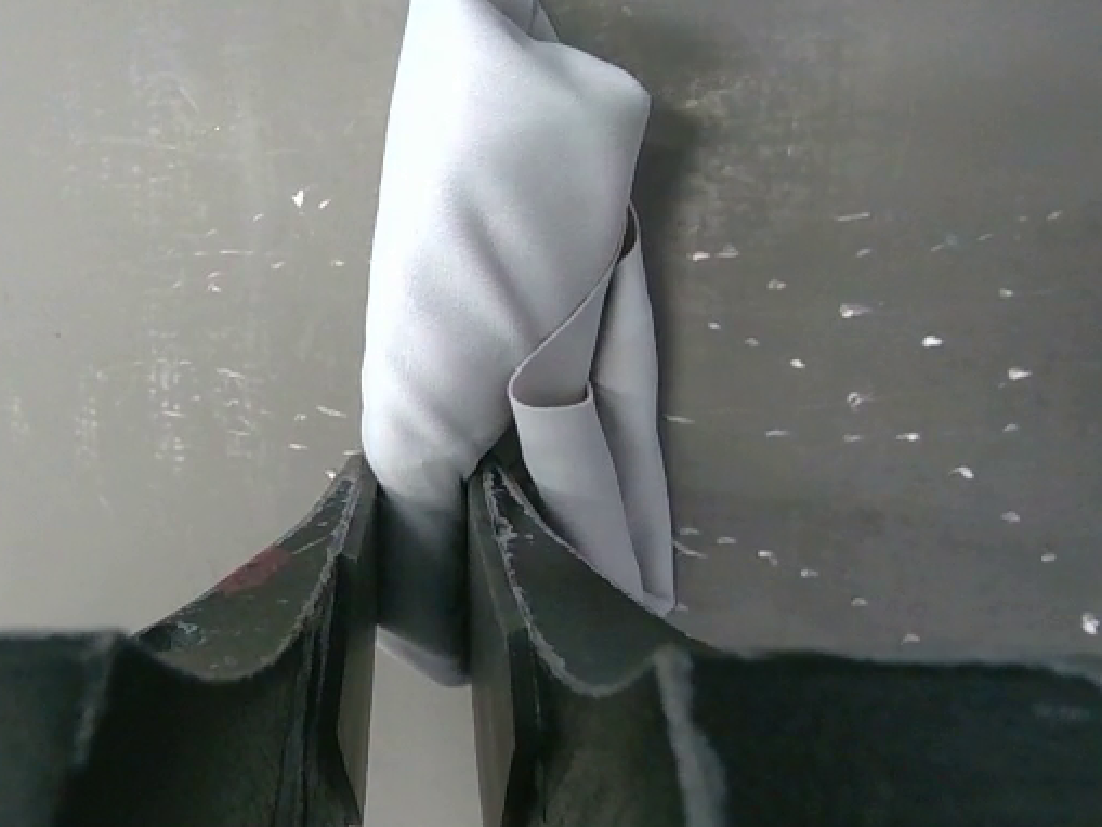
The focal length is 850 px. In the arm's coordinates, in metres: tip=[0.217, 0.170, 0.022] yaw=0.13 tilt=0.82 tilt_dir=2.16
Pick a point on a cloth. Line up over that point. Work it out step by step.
Cloth: at (507, 310)
Going straight down, the gripper lands at: (461, 459)
Error right in the image ≈ 0.019 m
Error up in the image ≈ 0.032 m
Image right, in the arm's axes = (cos(yaw), sin(yaw)) = (cos(0.13), sin(0.13)) = (0.992, 0.130)
Image up, in the arm's axes = (-sin(yaw), cos(yaw)) = (-0.130, 0.992)
Move = error right * image right + error up * image up = 0.019 * (0.992, 0.130) + 0.032 * (-0.130, 0.992) = (0.015, 0.034) m
Target = tip + move = (0.217, 0.170) + (0.015, 0.034) = (0.232, 0.204) m
Distance to move = sqrt(0.015^2 + 0.034^2) = 0.037 m
Already lined up (within 0.02 m)? 0.037 >= 0.02, so no
